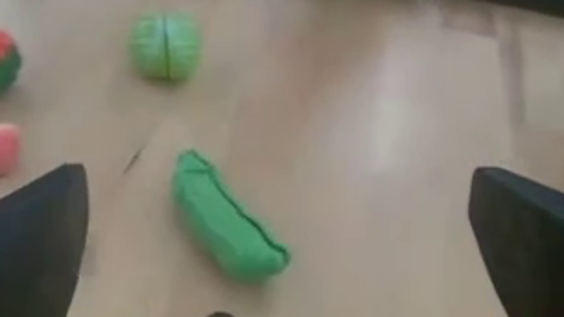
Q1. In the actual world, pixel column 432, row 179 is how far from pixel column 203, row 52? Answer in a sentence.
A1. That's roughly 190 mm.

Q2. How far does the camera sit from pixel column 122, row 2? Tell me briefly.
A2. Close to 482 mm.

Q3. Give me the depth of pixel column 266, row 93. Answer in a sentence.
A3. It's 431 mm away.

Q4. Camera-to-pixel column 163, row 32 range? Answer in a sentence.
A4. I'd say 398 mm.

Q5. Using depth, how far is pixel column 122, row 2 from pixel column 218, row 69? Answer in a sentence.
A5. I get 115 mm.

